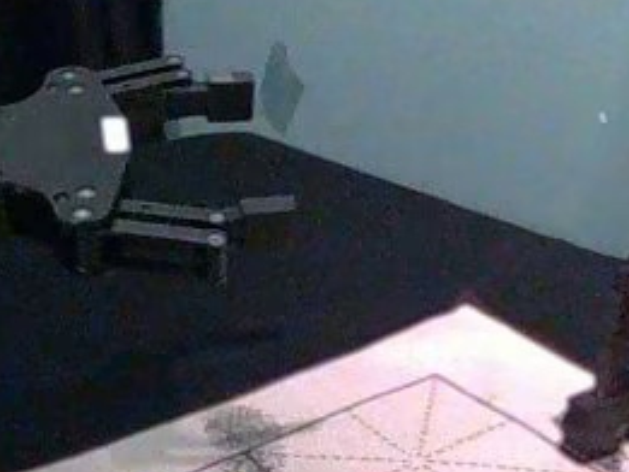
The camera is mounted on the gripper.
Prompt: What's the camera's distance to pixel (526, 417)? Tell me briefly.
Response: In camera coordinates, pixel (526, 417) has a depth of 38.7 cm.

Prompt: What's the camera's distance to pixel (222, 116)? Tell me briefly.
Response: In camera coordinates, pixel (222, 116) has a depth of 37.2 cm.

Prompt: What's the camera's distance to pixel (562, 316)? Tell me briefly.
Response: In camera coordinates, pixel (562, 316) has a depth of 47.1 cm.

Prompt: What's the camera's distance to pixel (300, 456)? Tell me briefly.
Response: In camera coordinates, pixel (300, 456) has a depth of 37.3 cm.

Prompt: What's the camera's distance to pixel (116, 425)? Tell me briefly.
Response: In camera coordinates, pixel (116, 425) has a depth of 40.6 cm.

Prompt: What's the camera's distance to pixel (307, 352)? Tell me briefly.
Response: In camera coordinates, pixel (307, 352) has a depth of 45.6 cm.

